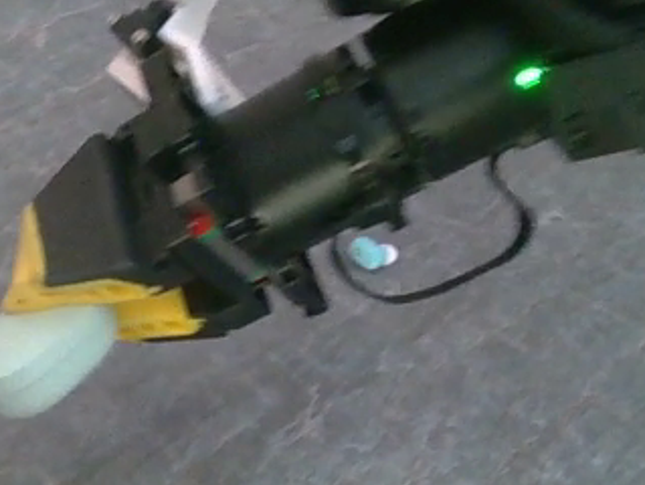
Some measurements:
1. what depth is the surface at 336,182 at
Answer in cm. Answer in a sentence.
That's 25.7 cm.
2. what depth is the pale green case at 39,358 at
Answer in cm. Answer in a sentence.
That's 27.7 cm.
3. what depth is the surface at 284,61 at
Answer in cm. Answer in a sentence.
That's 59.1 cm.
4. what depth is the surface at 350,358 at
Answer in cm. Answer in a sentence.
That's 43.1 cm.
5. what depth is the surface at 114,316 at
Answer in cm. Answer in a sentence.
That's 29.7 cm.
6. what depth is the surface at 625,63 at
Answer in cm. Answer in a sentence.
That's 21.0 cm.
